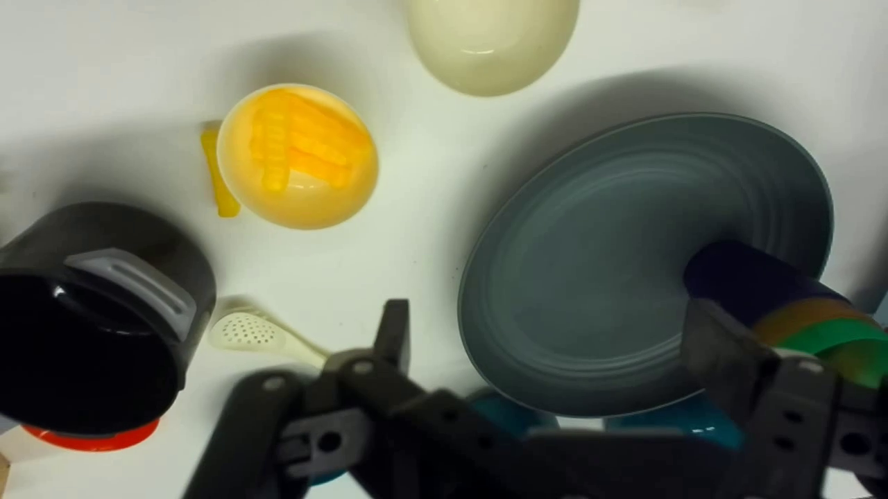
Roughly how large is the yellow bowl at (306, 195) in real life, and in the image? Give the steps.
Physical size ≈ 8.1 cm
Edges: (230, 111), (366, 201)
Apparent size = sqrt((366 - 230)^2 + (201 - 111)^2) = 163 px
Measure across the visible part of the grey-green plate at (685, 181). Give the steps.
Physical size ≈ 24.5 cm
Edges: (502, 392), (776, 129)
Apparent size = sqrt((776 - 502)^2 + (392 - 129)^2) = 380 px
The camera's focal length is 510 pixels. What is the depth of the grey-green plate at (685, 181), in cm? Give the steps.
Depth = focal length * physical size / apparent size = 510 * 24.5 / 380 = 32.9 cm
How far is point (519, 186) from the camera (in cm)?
32.5
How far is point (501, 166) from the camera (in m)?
0.316
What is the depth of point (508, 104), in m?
0.295
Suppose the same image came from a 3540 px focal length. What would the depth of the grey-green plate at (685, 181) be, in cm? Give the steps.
Depth = focal length * physical size / apparent size = 3540 * 24.5 / 380 = 228.2 cm
